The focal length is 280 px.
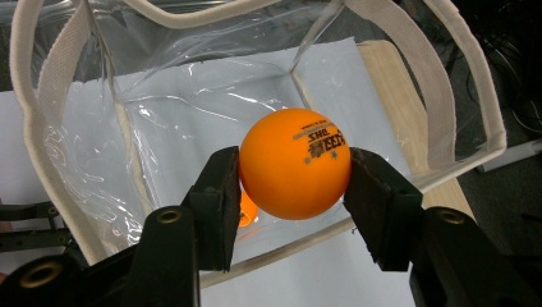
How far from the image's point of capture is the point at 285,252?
0.13 meters

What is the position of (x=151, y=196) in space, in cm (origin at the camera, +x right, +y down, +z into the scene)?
(-13.6, 4.9, 31.6)

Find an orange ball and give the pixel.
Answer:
(294, 161)

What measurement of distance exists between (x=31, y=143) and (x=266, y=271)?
0.27m

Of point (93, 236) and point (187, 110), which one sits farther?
point (187, 110)

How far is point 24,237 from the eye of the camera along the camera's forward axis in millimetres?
197

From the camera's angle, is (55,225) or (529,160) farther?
(529,160)

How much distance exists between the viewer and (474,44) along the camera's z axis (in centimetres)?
20.5

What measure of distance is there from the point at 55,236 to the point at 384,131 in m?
0.40

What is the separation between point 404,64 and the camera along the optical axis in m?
0.49

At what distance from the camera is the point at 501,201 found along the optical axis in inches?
47.95

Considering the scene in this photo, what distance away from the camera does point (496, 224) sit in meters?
1.18

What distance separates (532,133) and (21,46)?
1.86 meters

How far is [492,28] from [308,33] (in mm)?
1598

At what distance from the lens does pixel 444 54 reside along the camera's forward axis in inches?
53.68

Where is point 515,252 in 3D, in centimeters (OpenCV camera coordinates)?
(103.3, 41.9, 116.3)

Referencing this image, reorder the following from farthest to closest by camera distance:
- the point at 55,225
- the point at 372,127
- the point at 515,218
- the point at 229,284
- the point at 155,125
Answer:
the point at 515,218
the point at 372,127
the point at 155,125
the point at 229,284
the point at 55,225

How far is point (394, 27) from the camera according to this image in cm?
24.7
